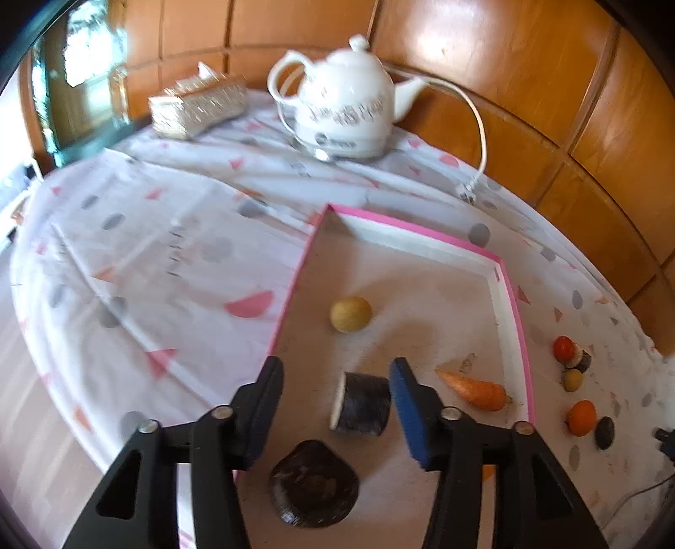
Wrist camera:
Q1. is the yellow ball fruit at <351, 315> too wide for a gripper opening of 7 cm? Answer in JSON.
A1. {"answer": false}

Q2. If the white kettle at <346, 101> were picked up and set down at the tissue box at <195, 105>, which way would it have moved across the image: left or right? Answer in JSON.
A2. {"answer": "left"}

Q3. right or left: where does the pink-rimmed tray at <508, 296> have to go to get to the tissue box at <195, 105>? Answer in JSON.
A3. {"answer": "left"}

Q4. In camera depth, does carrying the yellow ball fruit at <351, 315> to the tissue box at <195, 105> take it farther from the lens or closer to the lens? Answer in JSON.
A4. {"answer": "farther"}

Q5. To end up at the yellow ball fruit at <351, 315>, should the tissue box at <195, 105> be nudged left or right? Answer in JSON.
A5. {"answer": "right"}

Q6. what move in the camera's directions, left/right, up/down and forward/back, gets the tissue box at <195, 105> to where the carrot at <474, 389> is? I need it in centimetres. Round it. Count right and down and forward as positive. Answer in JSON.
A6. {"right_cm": 34, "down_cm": 39, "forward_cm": -15}

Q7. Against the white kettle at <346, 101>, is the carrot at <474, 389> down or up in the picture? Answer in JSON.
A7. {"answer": "down"}

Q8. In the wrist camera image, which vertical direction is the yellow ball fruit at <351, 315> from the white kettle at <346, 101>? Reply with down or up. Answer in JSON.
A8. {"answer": "down"}

